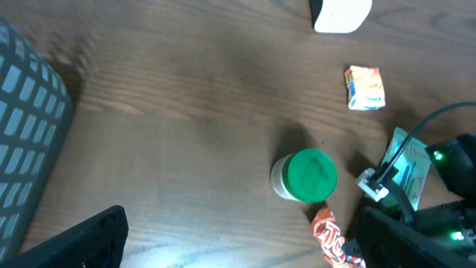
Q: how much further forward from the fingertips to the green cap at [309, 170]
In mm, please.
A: 175 millimeters
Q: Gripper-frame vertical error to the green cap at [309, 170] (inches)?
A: 3.8 inches down
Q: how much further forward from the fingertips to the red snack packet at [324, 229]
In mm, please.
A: 181 millimeters
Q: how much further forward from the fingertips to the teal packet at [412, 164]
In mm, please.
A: 255 millimeters
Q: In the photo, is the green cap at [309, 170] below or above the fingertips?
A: Above
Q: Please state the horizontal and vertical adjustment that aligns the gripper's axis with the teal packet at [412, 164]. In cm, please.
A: 27.8 centimeters to the right, then 14.2 centimeters down
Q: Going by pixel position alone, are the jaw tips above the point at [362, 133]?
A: No
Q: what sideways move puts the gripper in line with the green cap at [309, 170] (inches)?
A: 3.4 inches to the right
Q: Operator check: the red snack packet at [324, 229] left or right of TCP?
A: Right
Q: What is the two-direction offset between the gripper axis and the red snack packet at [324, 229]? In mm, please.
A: 123 millimeters to the right, then 205 millimeters down
